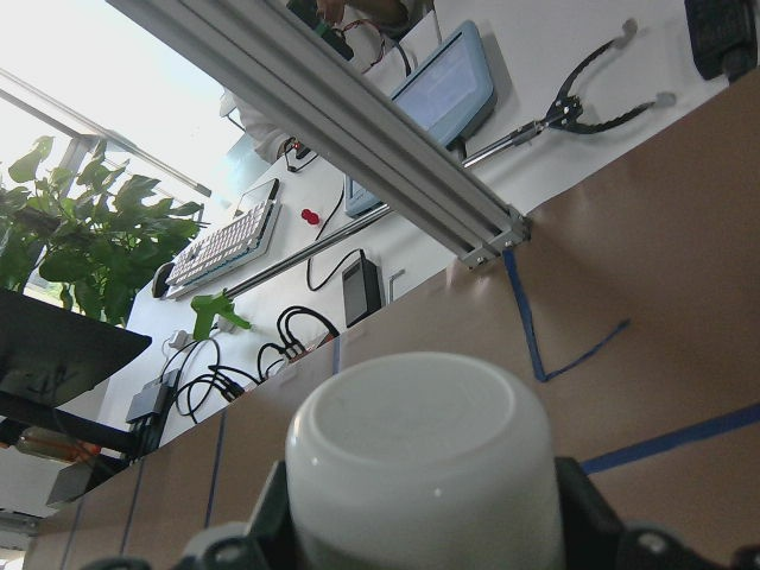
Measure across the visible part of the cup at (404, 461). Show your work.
Physical size ≈ 5.5 cm
Endpoints: (286, 461), (552, 461)
Size in the image = 552 - 286 = 266 px
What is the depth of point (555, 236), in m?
0.49
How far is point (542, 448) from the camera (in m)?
0.11
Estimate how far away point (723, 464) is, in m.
0.32
